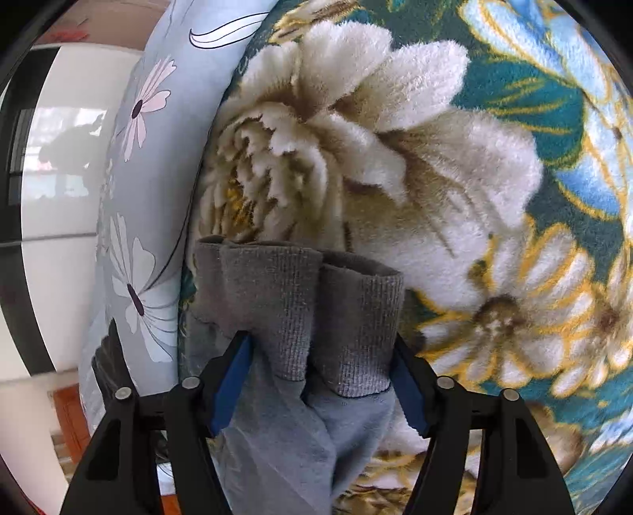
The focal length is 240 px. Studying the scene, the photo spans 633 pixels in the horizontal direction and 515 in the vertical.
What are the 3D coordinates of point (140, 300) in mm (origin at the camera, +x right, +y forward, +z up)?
(-195, 218, -32)

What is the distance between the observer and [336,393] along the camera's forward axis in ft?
0.341

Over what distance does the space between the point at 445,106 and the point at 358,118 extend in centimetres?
4.8

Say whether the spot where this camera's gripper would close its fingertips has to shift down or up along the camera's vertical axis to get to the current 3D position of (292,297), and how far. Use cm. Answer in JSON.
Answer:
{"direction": "up", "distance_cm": 2.6}

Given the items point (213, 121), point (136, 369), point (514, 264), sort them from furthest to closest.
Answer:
point (136, 369)
point (213, 121)
point (514, 264)

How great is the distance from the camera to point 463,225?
0.093 m

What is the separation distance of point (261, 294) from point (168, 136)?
0.169 m

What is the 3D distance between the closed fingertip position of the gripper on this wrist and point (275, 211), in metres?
0.084

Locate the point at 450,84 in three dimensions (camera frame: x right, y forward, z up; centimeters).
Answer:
(6.7, 8.1, 9.3)

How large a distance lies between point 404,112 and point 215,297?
0.144m

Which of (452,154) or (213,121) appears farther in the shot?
(213,121)

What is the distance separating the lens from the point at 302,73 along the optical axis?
12.7 cm

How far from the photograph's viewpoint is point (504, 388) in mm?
84

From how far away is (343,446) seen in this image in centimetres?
11.2

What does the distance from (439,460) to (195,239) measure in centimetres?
24.1

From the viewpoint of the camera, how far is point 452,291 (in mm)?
100

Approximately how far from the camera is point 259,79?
149mm

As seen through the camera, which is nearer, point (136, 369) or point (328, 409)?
point (328, 409)

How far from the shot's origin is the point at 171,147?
16.2 centimetres

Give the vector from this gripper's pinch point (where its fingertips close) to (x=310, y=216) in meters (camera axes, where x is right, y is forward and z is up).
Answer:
(-0.004, 0.010, 0.068)

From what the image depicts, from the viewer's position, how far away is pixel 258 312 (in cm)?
10.9

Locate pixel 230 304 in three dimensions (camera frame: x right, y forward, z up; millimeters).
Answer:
(-45, 121, -17)

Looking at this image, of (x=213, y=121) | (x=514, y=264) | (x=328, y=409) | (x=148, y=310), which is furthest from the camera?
(x=148, y=310)

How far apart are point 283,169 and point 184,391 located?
135 mm

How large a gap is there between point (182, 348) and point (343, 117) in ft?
0.983

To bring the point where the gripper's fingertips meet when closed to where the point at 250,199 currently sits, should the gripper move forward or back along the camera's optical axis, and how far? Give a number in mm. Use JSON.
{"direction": "forward", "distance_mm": 36}

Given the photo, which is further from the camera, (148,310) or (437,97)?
(148,310)
